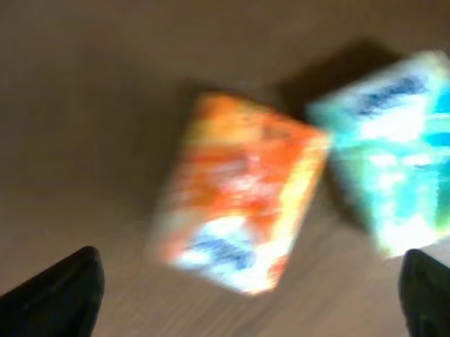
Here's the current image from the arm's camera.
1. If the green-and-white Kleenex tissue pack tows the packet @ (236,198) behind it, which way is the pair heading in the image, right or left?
right
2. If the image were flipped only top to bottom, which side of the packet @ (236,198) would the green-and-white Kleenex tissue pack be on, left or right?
right
